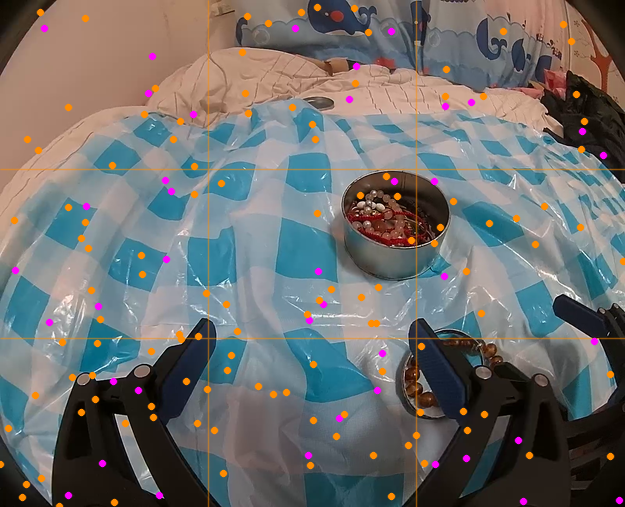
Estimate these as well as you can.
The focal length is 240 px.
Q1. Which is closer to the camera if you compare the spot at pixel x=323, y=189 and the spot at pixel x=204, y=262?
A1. The spot at pixel x=204, y=262, it seems.

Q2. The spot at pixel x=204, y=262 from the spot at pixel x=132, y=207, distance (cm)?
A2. Looks like 13.3 cm.

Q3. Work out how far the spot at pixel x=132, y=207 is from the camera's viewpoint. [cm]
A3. Roughly 23.0 cm.

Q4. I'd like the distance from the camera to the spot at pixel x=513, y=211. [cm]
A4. About 19.6 cm.

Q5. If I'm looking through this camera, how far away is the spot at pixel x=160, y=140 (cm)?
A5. It's roughly 30.6 cm from the lens.

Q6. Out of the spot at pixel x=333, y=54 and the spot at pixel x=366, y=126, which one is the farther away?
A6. The spot at pixel x=333, y=54 is more distant.

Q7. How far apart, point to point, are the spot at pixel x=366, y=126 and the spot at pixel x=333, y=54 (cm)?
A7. Roughly 66.7 cm in a straight line.

